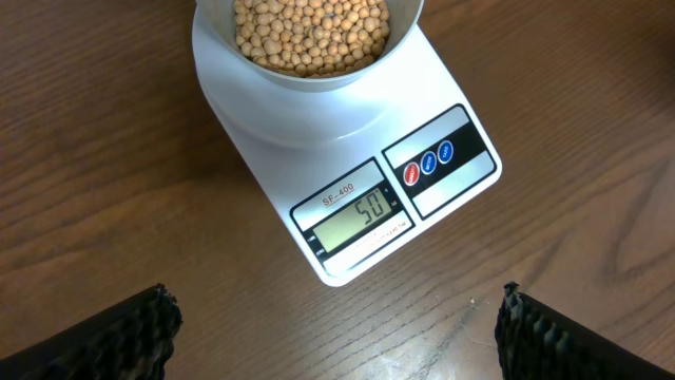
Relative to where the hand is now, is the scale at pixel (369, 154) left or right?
right
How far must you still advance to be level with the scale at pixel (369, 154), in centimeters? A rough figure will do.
14 centimeters
